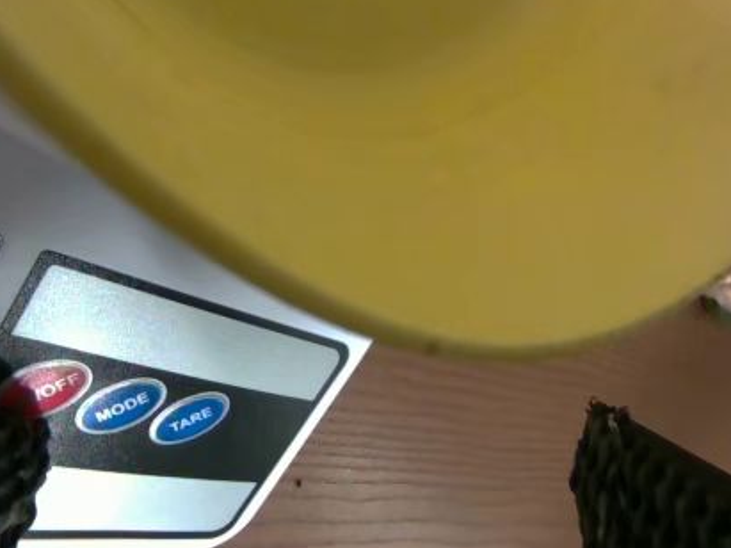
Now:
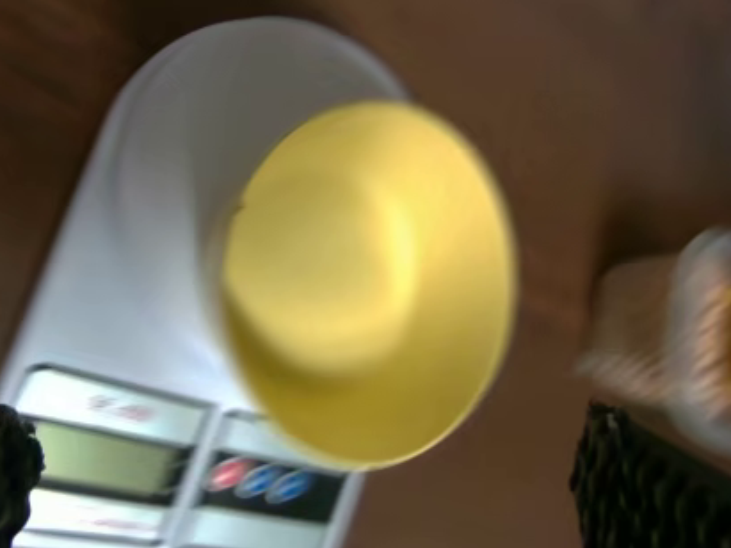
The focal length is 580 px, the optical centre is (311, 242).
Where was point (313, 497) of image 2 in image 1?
[240, 434]
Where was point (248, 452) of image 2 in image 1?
[100, 351]
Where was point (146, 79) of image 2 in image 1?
out of view
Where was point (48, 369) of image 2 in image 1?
out of view
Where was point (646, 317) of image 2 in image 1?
out of view
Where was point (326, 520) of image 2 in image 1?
[256, 470]
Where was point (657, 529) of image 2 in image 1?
on the gripper
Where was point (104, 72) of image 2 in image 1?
out of view
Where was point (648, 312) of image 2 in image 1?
out of view
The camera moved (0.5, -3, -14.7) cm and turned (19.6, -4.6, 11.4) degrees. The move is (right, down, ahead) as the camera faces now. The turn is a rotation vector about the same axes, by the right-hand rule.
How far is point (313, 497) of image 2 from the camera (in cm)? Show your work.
Match in image 1: (240, 434)
Lens distortion: small
With the camera's turn undone = (240, 434) rotated by (-19.6, 4.6, -11.4) degrees = (347, 699)
Parallax in y = 699 − 497 = 202 px
Pixels from centre = 699 − 242 = 457 px
Depth = (focal length × move down − pixels from centre × move ahead) / parallax = (580 × (-3) − 457 × (-14.7)) / 202 = (-1740 − (-6717.9)) / 202 = 4977.9 / 202 = 24.6 cm
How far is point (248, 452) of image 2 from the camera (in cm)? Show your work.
Match in image 1: (100, 351)
Lens distortion: small
With the camera's turn undone = (100, 351) rotated by (-19.6, 4.6, -11.4) degrees = (174, 615)
Parallax in y = 615 − 452 = 163 px
Pixels from centre = 615 − 242 = 373 px
Depth = (focal length × move down − pixels from centre × move ahead) / parallax = (580 × (-3) − 373 × (-14.7)) / 163 = (-1740 − (-5483.1)) / 163 = 3743.1 / 163 = 23.0 cm
